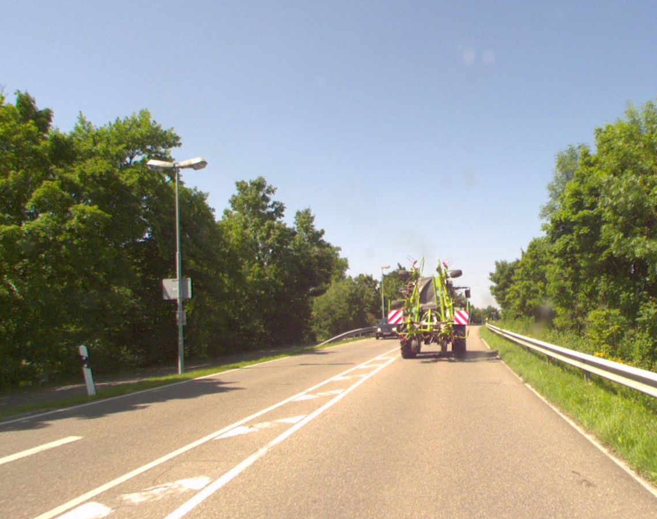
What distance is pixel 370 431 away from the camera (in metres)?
7.18

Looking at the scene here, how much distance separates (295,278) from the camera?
40.4 meters

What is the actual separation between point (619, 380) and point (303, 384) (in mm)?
7026

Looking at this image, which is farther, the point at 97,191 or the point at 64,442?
the point at 97,191

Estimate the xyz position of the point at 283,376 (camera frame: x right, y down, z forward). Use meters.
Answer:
(-1.04, 2.97, 14.50)

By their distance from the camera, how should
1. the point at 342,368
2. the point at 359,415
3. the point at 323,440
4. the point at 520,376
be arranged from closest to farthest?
1. the point at 323,440
2. the point at 359,415
3. the point at 520,376
4. the point at 342,368

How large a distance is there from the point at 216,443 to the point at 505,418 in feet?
12.8

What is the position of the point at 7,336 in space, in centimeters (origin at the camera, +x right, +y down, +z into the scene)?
(-928, 236, 1853)

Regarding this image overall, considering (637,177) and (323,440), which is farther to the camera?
(637,177)

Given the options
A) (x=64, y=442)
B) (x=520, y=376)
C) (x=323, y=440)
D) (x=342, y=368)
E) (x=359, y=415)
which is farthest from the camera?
(x=342, y=368)

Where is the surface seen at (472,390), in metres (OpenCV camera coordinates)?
(2.84, 2.51, 10.44)

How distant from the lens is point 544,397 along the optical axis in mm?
9155

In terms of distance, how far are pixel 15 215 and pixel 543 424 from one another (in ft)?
61.0

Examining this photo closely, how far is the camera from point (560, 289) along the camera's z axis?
85.7ft

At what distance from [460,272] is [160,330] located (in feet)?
46.4

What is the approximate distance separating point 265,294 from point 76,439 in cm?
2802

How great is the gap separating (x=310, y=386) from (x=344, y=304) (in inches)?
1869

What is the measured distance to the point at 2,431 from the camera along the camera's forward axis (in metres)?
8.45

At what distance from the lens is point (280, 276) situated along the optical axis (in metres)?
39.1

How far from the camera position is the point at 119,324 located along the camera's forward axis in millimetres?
25024

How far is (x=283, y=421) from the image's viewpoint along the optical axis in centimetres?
814

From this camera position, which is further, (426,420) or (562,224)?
(562,224)

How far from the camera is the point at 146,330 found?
2499 centimetres
